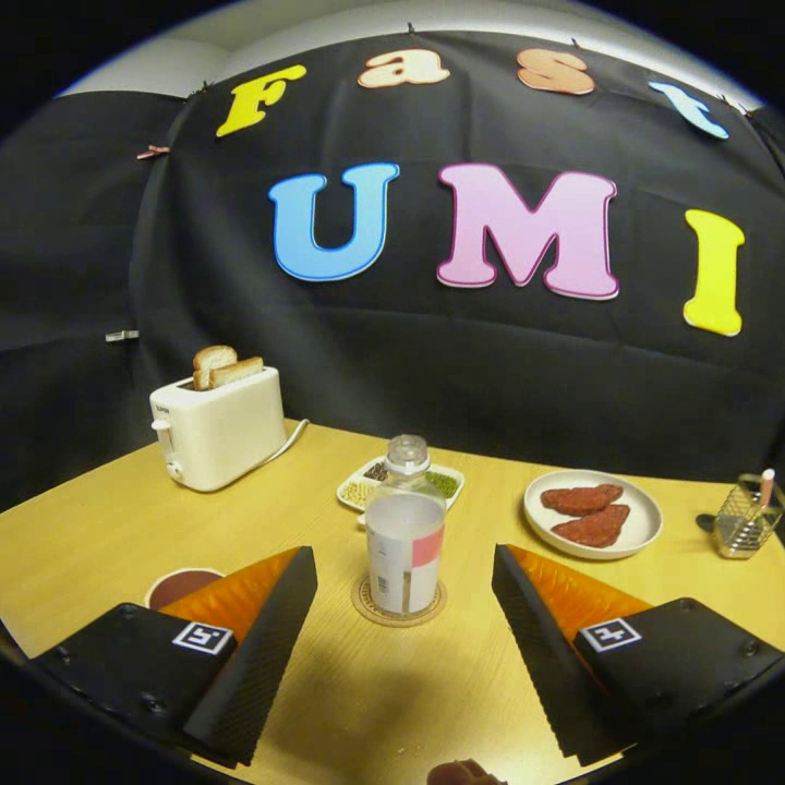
camera depth of the round coaster near (401, 619): 10 inches
grip width for the bottle near (405, 535): 2 inches
range to the cream toaster near (218, 431): 18 inches
foreground pick, the white plate near (638, 524) vs the small divided dish near (358, 485): the white plate
